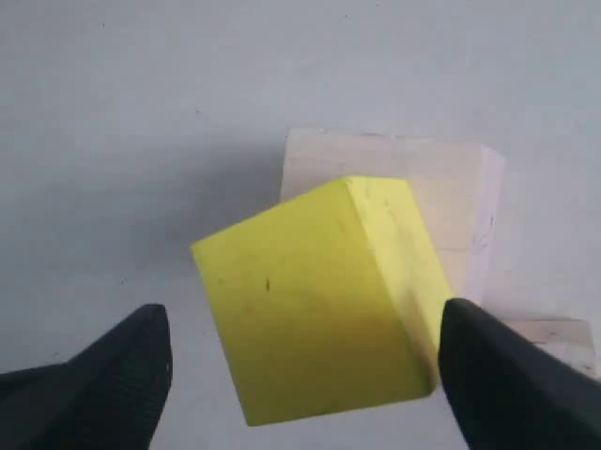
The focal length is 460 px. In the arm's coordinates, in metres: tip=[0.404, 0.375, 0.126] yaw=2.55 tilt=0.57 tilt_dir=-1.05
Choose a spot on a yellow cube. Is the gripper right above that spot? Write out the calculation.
Yellow cube: at (329, 291)
Going straight down, the gripper lands at: (318, 326)
Error right in the picture ≈ 0.003 m
Error up in the picture ≈ 0.010 m
Picture right, in the arm's axes = (cos(yaw), sin(yaw)) = (cos(2.55), sin(2.55)) = (-0.830, 0.558)
Picture up, in the arm's axes = (-sin(yaw), cos(yaw)) = (-0.558, -0.830)
Move = error right · picture right + error up · picture up = 0.003 · (-0.830, 0.558) + 0.010 · (-0.558, -0.830) = (-0.008, -0.007) m
New position = tip + move = (0.404, 0.375) + (-0.008, -0.007) = (0.396, 0.368) m
Length of the move = √((-0.008)² + (-0.007)²) = 0.011 m
Lined up (within 0.02 m)? 0.011 < 0.02, so yes
